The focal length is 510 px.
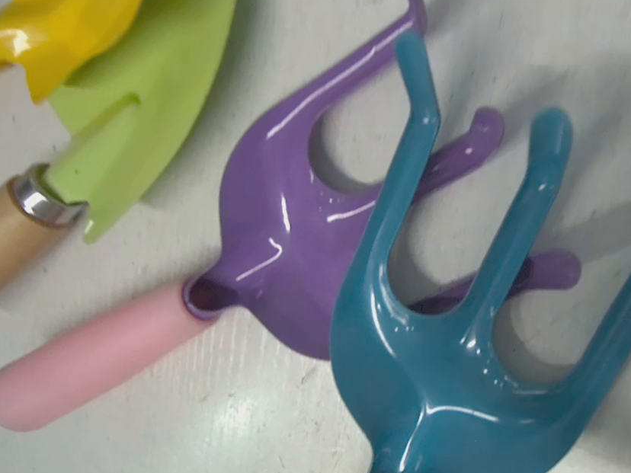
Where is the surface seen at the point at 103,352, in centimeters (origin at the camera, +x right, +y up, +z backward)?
(-6.8, -3.7, -18.8)

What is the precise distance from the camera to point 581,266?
0.113 meters

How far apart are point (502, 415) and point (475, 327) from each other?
0.022 meters

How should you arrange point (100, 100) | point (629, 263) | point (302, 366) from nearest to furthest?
point (629, 263)
point (302, 366)
point (100, 100)

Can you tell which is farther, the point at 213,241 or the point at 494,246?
the point at 213,241

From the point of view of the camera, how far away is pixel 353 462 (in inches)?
6.14

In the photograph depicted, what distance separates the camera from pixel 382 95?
0.136 m

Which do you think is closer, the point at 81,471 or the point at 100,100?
the point at 100,100

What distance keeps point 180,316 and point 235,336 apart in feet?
0.058

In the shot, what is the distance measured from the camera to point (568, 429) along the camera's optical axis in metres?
0.113

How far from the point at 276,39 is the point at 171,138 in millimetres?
42

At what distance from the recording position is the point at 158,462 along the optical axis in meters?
0.204

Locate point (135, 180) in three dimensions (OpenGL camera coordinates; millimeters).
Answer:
(-53, 16, -173)

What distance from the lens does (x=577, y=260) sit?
0.113 m

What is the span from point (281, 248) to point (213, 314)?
3.1cm

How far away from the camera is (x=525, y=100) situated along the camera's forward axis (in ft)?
0.381

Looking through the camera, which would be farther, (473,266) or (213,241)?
(213,241)

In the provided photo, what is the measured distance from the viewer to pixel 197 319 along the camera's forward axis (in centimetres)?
16.7

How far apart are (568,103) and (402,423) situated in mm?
85

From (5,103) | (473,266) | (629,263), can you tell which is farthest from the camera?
(5,103)

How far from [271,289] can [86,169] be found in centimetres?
7.5

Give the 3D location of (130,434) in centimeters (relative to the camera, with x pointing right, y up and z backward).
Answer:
(-6.7, -7.1, -21.1)

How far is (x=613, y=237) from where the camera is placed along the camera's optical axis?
0.356ft
